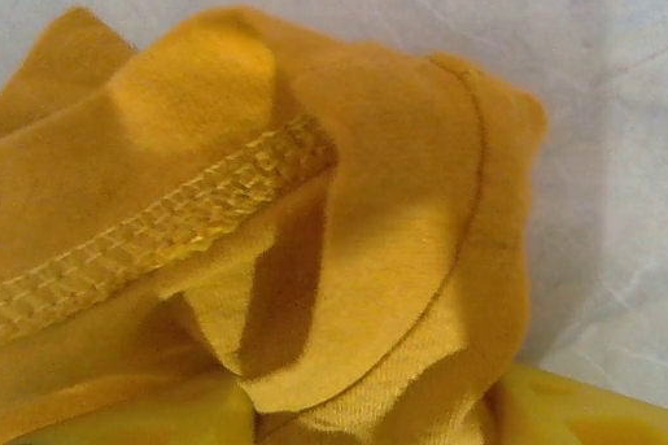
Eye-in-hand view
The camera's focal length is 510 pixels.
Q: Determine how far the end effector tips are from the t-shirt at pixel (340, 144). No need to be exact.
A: 2 inches
